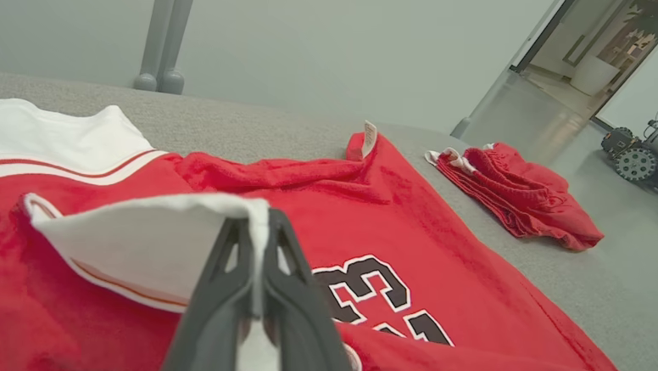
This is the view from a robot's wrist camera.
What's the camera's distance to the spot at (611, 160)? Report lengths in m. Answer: approximately 2.673 meters
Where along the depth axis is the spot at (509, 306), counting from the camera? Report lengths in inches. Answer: approximately 13.3 inches
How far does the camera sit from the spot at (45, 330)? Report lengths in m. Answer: approximately 0.124 meters
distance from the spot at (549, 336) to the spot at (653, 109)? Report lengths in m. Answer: approximately 3.607 meters
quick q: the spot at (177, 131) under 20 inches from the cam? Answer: yes
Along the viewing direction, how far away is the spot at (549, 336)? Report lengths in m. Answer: approximately 0.336 meters
